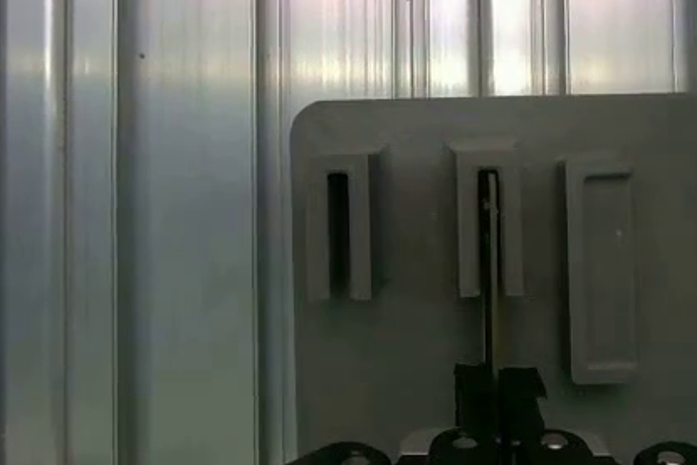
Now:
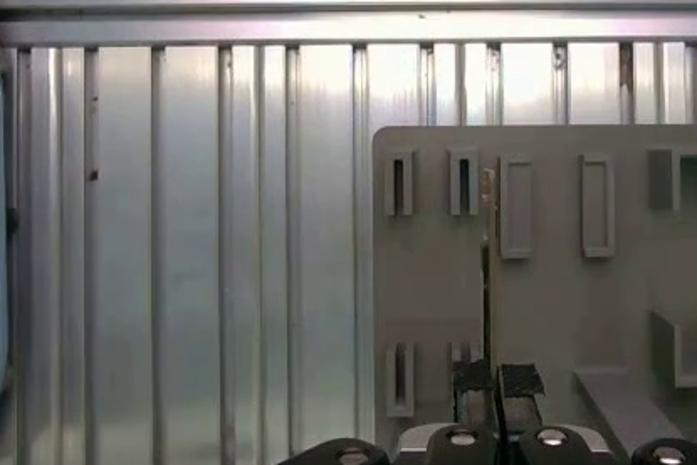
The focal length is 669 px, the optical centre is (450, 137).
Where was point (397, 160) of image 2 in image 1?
[337, 174]
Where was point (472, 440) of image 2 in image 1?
on the gripper
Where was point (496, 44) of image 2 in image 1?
out of view
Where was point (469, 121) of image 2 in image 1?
[497, 88]
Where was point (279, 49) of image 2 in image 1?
out of view
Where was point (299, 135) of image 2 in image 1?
[146, 117]
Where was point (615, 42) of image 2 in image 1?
out of view
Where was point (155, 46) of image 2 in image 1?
out of view
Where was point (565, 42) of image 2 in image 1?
out of view
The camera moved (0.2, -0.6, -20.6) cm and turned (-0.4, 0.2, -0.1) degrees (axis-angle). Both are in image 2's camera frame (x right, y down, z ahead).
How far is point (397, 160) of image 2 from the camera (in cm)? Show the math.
In image 1: (337, 174)
Lens distortion: small
Without the rotation = (337, 174) rotated by (0.4, -0.2, 0.1) degrees = (335, 169)
Parallax in x = 335 - 397 = -62 px
Pixels from centre = 335 - 450 = -115 px
Depth = (focal length × move right - pixels from centre × move ahead) / parallax = (669 × 0.2 - (-115) × (-20.6)) / (-62) = (133.8 - 2369) / (-62) = -2235.2 / (-62) = 36.1 cm
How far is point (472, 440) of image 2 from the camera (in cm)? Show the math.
In image 1: it moves with the camera, so can't triangulate
Depth ≈ 11.4 cm
